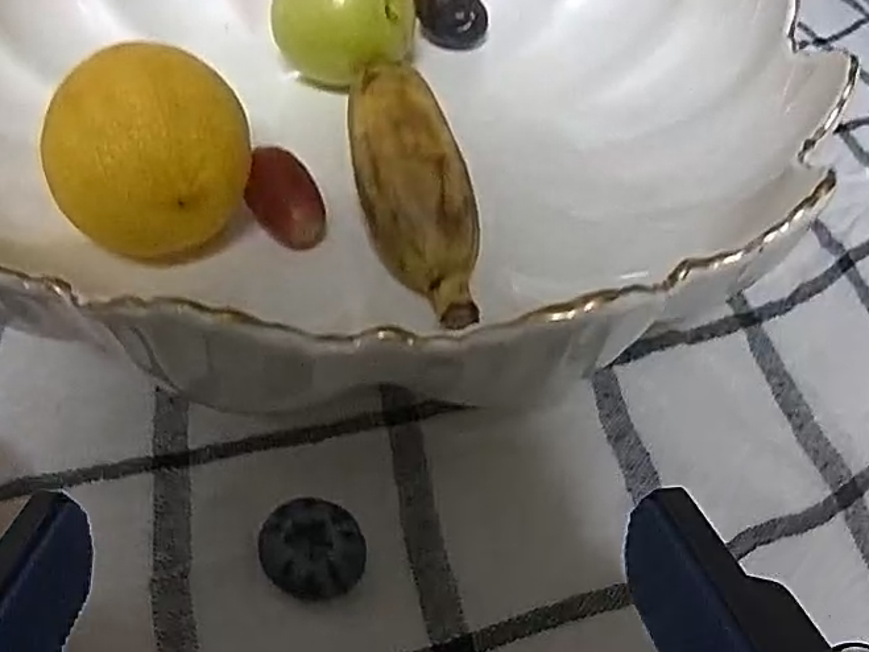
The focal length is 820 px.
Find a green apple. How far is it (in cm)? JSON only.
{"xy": [343, 20], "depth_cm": 25.4}
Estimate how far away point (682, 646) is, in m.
0.089
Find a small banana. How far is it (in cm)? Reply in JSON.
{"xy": [416, 189], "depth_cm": 20.3}
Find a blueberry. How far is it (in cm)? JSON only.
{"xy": [314, 548], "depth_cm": 15.3}
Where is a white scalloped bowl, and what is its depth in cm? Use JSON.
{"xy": [347, 374], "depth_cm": 13.9}
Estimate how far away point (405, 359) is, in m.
0.131
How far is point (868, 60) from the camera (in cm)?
33.3
